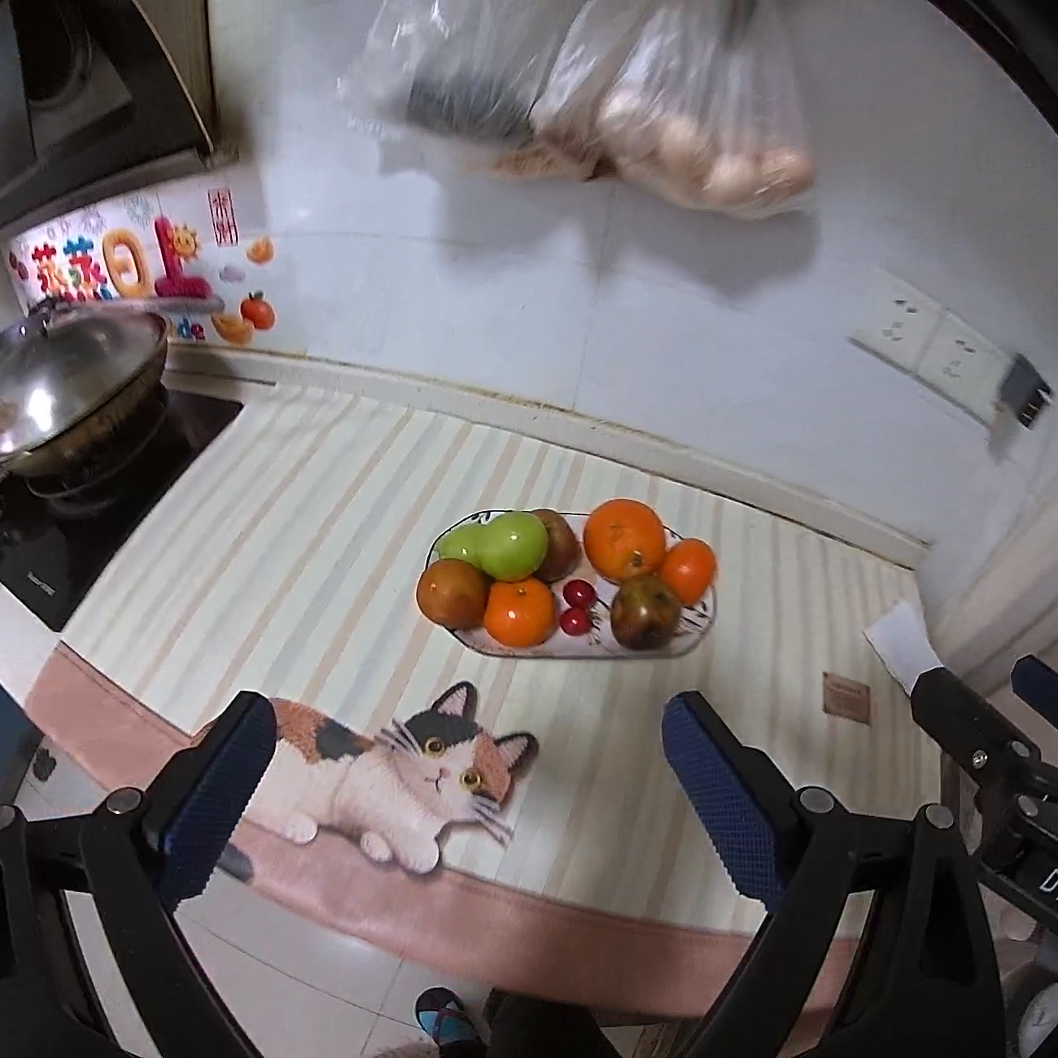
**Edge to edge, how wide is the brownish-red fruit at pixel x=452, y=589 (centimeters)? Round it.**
6 cm.

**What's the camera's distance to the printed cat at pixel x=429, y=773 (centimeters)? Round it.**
37 cm.

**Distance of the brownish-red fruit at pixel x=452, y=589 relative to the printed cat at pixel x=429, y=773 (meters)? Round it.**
0.15 m.

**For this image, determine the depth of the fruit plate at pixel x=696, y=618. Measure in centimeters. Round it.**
43 cm.

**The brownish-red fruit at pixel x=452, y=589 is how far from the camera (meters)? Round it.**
0.38 m.

